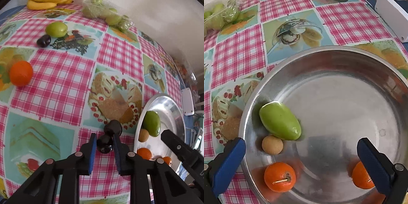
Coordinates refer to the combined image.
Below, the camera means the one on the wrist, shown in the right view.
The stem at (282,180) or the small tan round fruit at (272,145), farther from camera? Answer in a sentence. It's the small tan round fruit.
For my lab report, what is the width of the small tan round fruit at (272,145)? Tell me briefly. 1.1 inches
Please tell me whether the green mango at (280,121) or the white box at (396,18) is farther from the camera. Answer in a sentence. That would be the white box.
